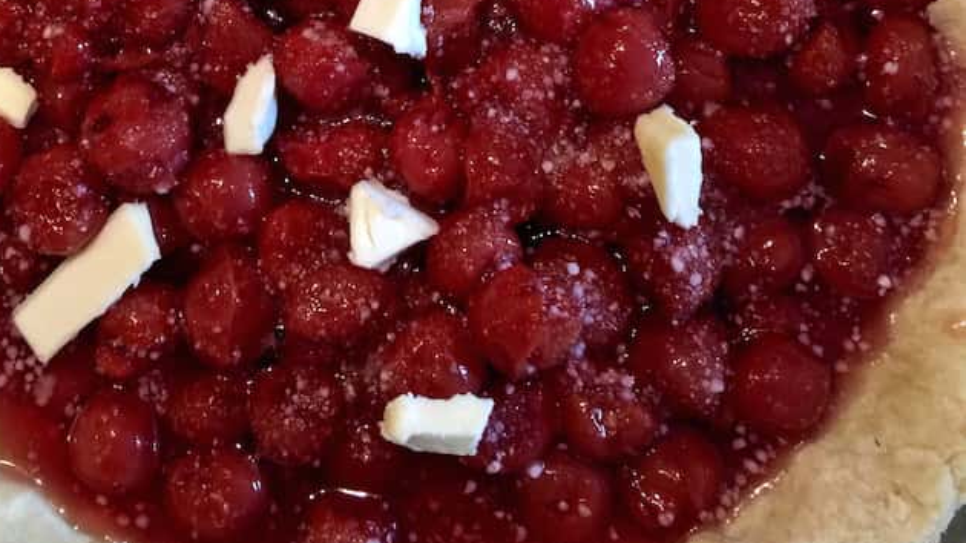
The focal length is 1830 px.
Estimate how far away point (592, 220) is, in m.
0.334
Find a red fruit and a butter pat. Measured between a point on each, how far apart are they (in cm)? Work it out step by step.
Red fruit: pixel (227, 310), depth ≈ 32.9 cm
Butter pat: pixel (88, 281), depth ≈ 33.3 cm
Offset in the image plane ≈ 2.6 cm
Depth offset = 33.3 - 32.9 = 0.4 cm
Total distance = sqrt(offset in the image plane^2 + depth offset^2) = sqrt(2.6^2 + 0.4^2) = 2.6 cm
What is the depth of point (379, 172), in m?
0.337
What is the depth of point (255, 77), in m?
0.337
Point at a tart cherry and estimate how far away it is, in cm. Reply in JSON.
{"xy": [114, 444], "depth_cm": 33.2}
